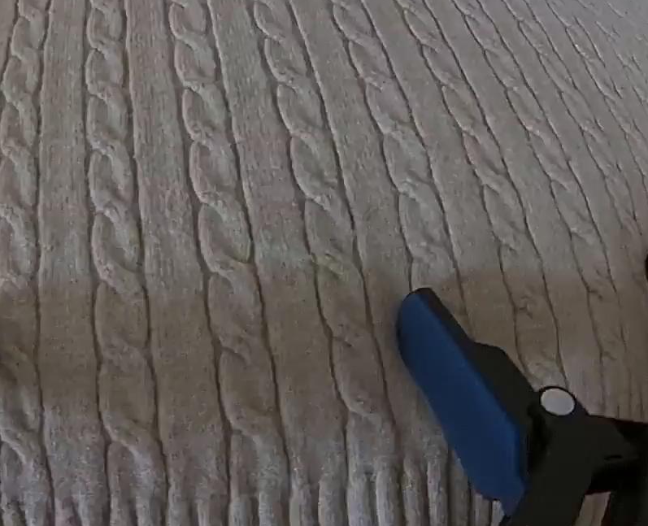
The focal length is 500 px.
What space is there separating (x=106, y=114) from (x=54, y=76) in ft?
0.078

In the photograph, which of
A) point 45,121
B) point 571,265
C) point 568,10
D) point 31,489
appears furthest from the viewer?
point 568,10

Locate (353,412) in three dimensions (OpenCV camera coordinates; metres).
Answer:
(0.008, 0.036, 0.119)

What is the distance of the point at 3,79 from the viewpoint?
12.4 cm

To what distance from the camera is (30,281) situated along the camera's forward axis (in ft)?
0.357

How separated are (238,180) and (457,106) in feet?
0.267

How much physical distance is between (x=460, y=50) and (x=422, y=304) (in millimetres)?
107

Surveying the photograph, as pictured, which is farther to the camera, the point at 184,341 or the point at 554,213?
the point at 554,213

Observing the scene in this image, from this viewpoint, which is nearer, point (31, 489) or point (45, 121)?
point (31, 489)

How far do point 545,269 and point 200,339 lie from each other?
0.105 meters

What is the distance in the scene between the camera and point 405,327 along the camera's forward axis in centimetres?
12.1

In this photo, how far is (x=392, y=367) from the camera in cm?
12.5

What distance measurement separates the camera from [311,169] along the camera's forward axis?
0.457ft

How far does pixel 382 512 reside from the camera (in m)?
0.112

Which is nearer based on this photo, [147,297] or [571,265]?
[147,297]

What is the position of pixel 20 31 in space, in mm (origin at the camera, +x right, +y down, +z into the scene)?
(-99, -76, 131)

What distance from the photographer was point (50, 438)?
0.099 metres

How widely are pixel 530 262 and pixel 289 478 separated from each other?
0.093 m

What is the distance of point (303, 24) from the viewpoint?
0.160 m

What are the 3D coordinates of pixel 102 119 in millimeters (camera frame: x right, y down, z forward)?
(-63, -41, 129)

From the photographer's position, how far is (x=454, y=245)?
142 millimetres

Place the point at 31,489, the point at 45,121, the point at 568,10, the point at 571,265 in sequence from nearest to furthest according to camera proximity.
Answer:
the point at 31,489
the point at 45,121
the point at 571,265
the point at 568,10

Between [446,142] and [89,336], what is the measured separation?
119 mm
